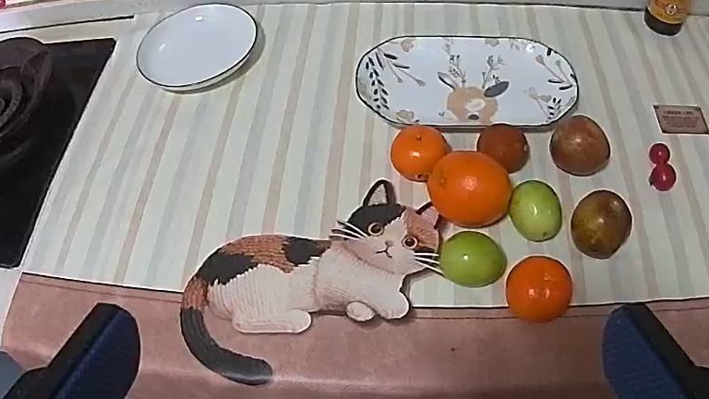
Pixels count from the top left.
Camera distance of the sauce bottle? 0.719m
The oval patterned dish at pixel x=443, y=82: how long? 0.277m
Which is the more distant of the round white plate at pixel x=197, y=44 and the small brown card? The round white plate
Give an estimate of the distance between the oval patterned dish at pixel x=443, y=82 and the small brown card at pixel x=678, y=119. 0.313m
